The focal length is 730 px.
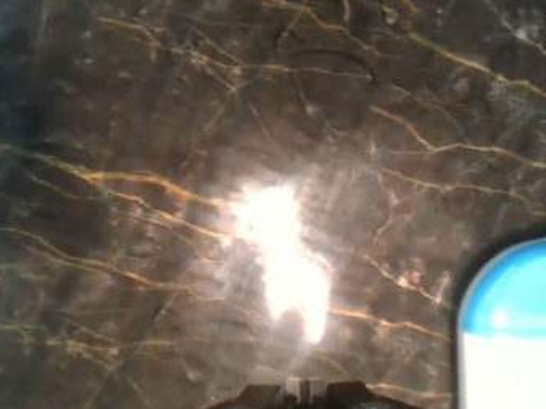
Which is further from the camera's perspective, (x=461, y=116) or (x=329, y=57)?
(x=461, y=116)

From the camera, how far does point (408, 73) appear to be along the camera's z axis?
0.361 metres

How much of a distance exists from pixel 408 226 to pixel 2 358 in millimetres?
208

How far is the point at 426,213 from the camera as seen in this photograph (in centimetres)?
38.6

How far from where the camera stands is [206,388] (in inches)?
14.81

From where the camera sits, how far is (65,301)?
34.3 cm

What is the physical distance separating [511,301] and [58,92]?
253mm

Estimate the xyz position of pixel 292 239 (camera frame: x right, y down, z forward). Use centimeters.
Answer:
(1.0, 1.8, 36.8)

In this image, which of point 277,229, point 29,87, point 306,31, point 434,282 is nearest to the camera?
point 29,87

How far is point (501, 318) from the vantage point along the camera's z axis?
1.282ft

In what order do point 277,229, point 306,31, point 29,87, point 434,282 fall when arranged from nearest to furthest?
point 29,87 → point 306,31 → point 277,229 → point 434,282

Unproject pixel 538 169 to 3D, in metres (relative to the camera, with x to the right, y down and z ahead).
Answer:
(0.149, -0.019, 0.400)

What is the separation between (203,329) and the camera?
0.367 meters

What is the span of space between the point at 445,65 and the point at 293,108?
0.083 meters

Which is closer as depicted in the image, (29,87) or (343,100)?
(29,87)

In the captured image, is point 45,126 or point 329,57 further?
point 329,57

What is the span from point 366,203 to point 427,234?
0.139 ft

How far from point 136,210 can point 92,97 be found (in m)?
0.055

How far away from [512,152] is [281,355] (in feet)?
0.547

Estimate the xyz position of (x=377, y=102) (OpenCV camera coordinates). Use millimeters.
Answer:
(52, -51, 361)

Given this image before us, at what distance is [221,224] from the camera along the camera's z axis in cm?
35.5

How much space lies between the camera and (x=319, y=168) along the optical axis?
1.187 ft

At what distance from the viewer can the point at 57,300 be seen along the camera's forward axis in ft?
1.122
